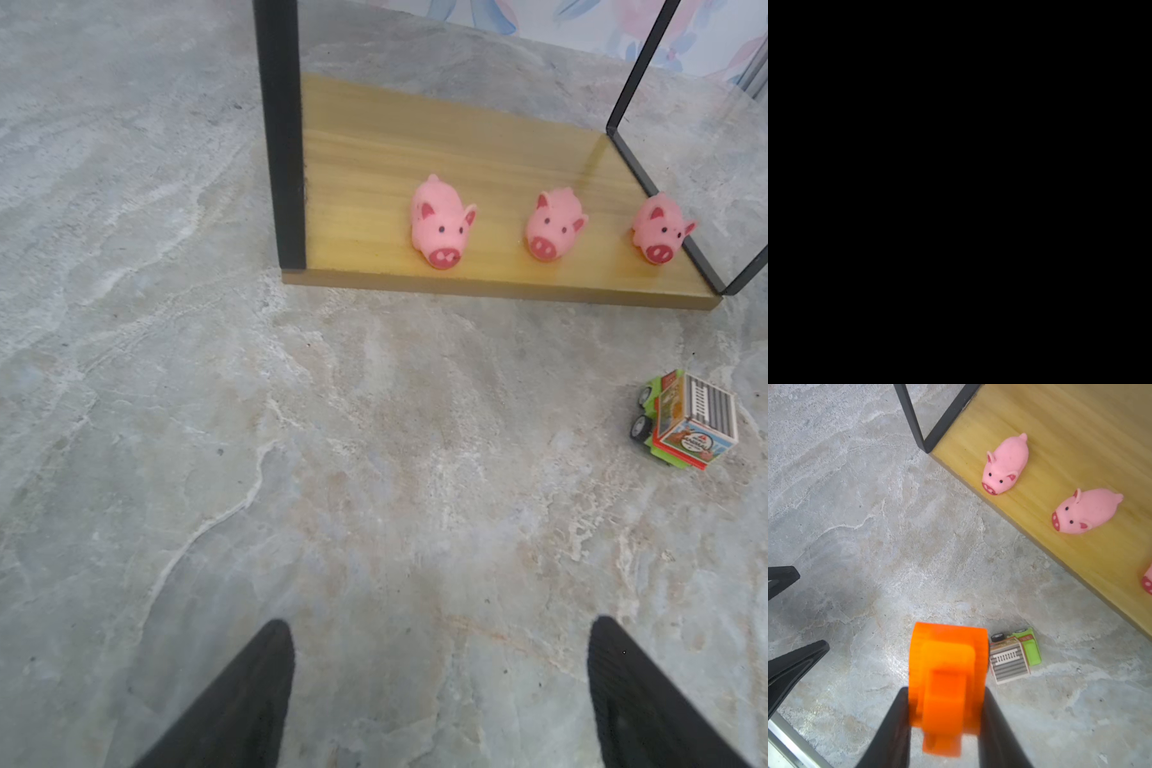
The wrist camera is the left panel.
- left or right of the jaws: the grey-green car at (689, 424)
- Right.
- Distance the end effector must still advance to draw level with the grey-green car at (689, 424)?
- Around 10.3 cm.
